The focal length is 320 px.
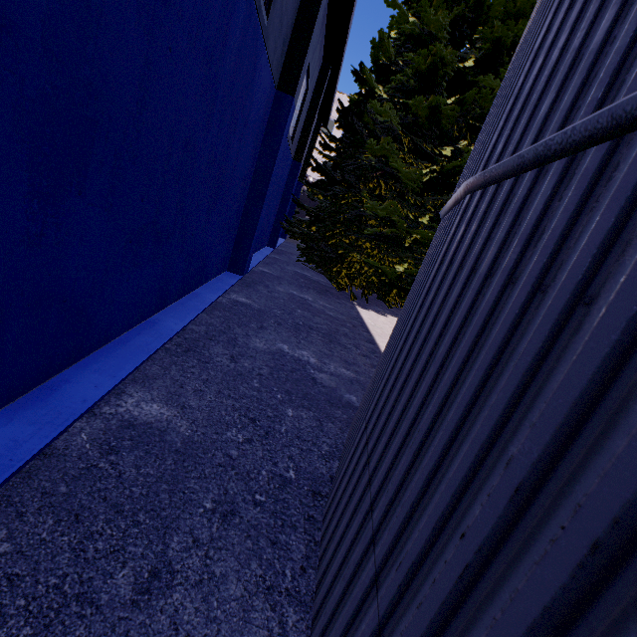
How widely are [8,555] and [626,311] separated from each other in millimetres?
2930

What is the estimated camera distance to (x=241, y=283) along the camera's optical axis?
9.09 meters

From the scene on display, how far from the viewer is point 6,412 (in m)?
2.54

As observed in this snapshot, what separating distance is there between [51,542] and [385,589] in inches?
77.9

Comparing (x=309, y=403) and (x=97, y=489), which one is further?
(x=309, y=403)

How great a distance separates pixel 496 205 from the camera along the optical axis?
1.53 m

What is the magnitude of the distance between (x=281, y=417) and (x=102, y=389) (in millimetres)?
1882

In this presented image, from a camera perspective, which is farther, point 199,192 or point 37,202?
point 199,192

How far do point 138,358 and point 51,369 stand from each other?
0.92m

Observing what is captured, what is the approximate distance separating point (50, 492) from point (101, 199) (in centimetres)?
239

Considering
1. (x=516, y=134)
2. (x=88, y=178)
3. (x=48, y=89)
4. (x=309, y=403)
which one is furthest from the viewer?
(x=309, y=403)

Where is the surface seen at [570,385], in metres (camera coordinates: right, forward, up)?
(0.59, 0.74, -0.16)

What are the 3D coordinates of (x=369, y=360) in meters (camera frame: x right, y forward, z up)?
(1.08, 6.73, -0.89)

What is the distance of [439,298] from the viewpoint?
1.84m

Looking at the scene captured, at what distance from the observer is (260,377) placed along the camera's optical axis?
4.52 meters

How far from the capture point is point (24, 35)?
1807 millimetres

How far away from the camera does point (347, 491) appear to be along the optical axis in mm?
2246

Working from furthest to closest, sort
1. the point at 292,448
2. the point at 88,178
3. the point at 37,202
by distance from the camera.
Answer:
the point at 292,448
the point at 88,178
the point at 37,202

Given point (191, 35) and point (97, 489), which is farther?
point (191, 35)

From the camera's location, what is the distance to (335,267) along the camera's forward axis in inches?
493

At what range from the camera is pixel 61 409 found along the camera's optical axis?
2756 mm

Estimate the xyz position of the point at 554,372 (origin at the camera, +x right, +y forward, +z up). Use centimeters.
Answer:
(59, 79, -14)

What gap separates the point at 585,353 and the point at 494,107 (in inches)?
114
